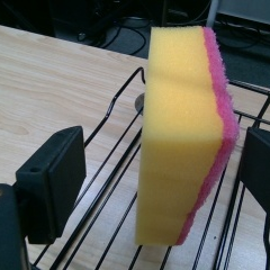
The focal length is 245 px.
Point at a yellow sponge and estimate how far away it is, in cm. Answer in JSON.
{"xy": [181, 135], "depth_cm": 7.6}
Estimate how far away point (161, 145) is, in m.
0.079
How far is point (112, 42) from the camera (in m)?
1.632
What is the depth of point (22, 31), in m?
0.396
